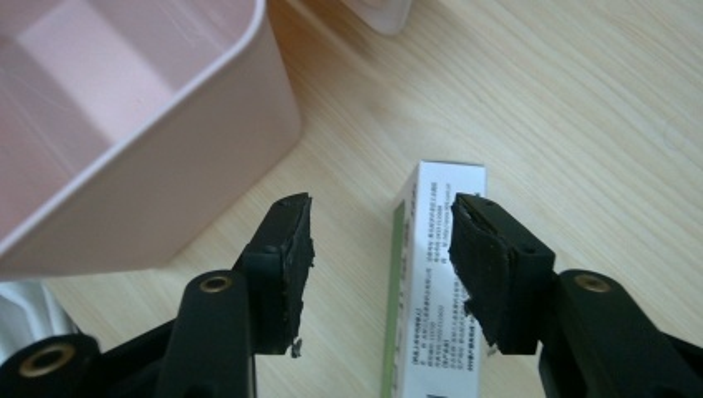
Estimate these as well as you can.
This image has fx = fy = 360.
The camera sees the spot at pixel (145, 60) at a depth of 26 cm.
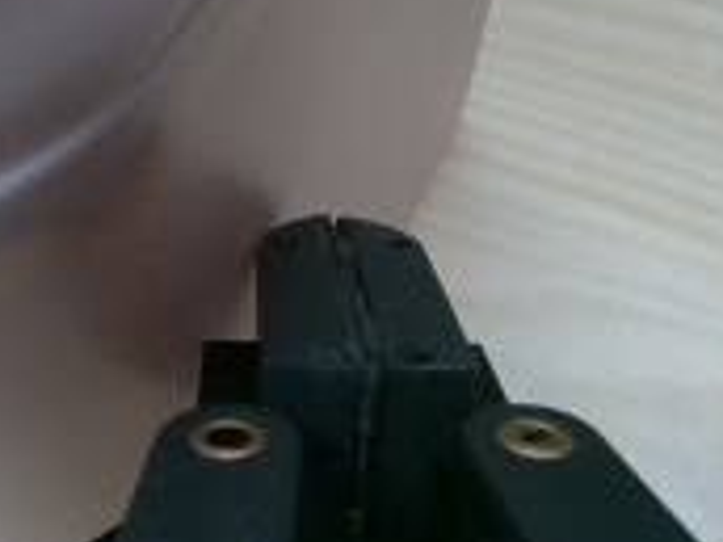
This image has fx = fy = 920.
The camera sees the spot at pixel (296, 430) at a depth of 7 cm.
